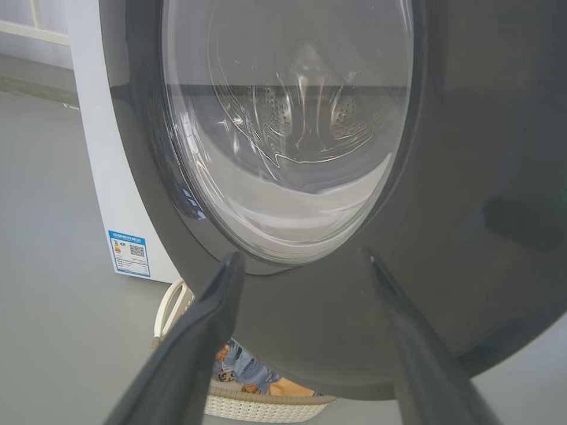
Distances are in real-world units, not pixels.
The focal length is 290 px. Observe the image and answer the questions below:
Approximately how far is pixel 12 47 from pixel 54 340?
1.330 metres

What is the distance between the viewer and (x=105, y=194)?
492 mm

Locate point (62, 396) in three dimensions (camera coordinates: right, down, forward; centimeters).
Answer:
(-31.8, 26.7, 43.8)

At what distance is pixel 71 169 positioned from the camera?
2.870ft

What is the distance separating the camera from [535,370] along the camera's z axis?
2.019 ft

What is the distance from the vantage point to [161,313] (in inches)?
16.36

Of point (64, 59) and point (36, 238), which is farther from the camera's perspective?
point (64, 59)

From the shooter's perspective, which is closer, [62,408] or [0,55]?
[62,408]

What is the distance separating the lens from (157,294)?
603 millimetres

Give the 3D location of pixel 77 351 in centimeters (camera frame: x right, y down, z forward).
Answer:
(-33.1, 22.4, 49.2)

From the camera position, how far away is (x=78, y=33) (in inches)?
14.23

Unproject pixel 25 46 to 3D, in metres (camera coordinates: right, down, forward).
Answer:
(-1.032, -0.664, 1.186)

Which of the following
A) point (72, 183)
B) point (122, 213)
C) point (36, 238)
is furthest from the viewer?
point (72, 183)

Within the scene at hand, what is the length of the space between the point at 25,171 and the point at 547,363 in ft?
4.664

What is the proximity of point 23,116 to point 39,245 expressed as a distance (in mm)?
701

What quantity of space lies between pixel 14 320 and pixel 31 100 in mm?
1024

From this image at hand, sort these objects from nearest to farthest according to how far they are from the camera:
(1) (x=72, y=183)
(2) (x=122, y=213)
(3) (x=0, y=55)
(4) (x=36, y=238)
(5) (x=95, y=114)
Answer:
(5) (x=95, y=114) < (2) (x=122, y=213) < (4) (x=36, y=238) < (1) (x=72, y=183) < (3) (x=0, y=55)

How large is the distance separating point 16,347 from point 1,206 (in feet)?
1.303

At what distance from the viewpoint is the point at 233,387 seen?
0.481 meters

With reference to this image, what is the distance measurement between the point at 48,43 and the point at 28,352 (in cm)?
125.0

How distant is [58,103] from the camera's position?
1.162 meters

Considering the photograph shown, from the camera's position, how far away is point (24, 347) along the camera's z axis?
1.576 feet

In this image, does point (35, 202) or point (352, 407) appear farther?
point (35, 202)
